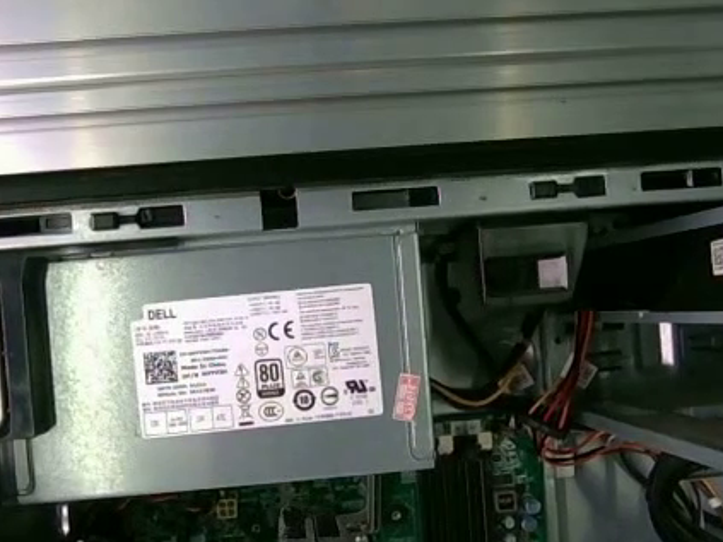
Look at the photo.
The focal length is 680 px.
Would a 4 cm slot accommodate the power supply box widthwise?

no

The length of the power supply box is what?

11.8 cm

